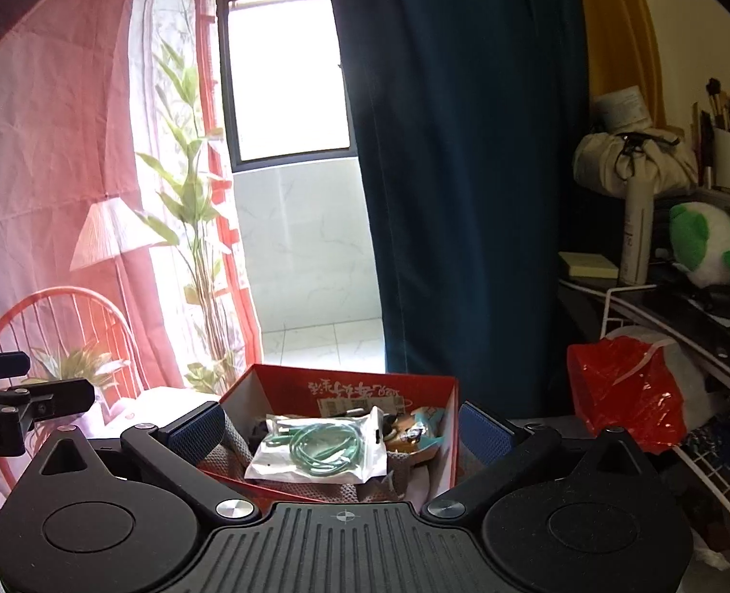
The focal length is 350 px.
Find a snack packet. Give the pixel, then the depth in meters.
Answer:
[423,428], 0.387 meters

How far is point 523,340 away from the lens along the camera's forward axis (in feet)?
1.633

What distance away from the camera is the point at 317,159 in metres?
1.993

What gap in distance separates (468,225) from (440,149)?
107 mm

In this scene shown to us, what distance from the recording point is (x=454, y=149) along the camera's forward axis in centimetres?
43.0

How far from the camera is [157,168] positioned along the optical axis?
2.332 ft

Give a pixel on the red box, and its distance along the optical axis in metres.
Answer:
[344, 385], 0.495 metres

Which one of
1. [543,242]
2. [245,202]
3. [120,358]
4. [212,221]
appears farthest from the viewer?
[245,202]

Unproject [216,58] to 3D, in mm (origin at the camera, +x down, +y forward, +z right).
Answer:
(-755, 875, -444)

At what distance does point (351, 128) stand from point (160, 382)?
1.804 m

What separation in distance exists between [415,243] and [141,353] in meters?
0.632

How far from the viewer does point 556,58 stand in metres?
0.464

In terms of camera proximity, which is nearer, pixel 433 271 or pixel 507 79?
pixel 507 79

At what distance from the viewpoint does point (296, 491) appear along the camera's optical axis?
327mm

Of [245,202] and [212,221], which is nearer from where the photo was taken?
[212,221]

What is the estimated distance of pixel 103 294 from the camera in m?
0.582

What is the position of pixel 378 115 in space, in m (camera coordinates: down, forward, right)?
(-0.250, 0.454, 0.022)

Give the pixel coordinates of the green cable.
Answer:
(327,447)

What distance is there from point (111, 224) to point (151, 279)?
0.570ft

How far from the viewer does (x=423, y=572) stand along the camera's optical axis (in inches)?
1.60
